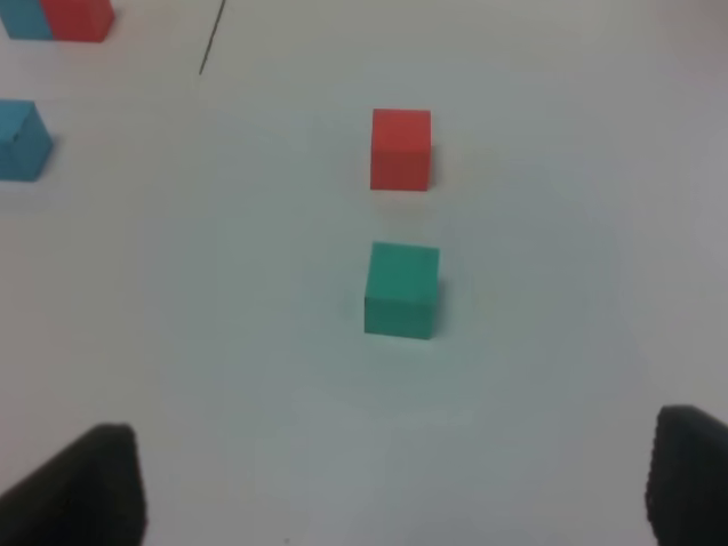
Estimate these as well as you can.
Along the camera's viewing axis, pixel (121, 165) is 502 millimetres out.
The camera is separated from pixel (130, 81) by 560 millimetres.
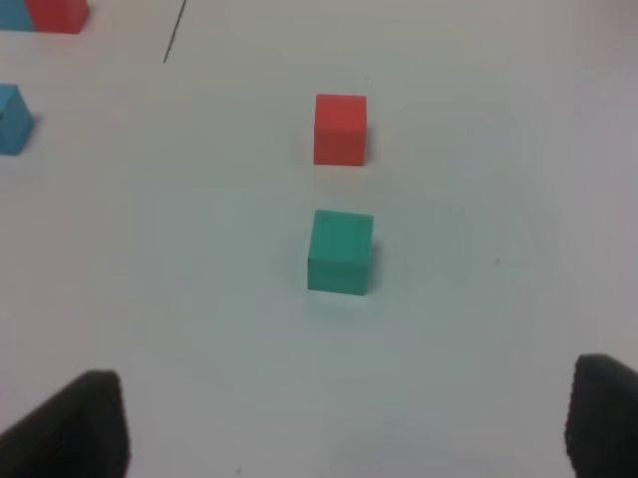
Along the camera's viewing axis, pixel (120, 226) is 445 millimetres out.
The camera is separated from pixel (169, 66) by 563 millimetres.
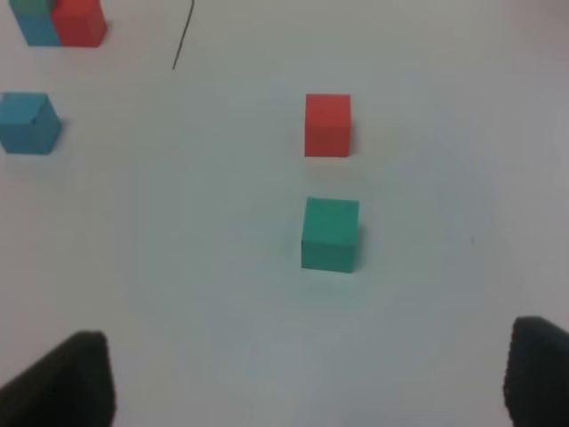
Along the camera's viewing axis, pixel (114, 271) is 418 millimetres out.
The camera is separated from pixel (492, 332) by 386 millimetres.
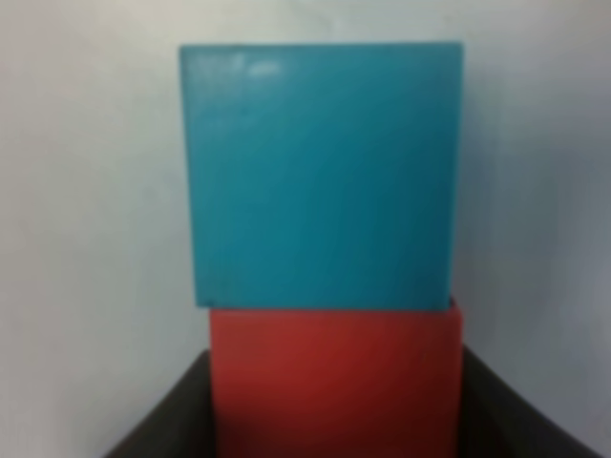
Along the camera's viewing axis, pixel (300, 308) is 96 millimetres out.
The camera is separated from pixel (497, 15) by 113 millimetres.
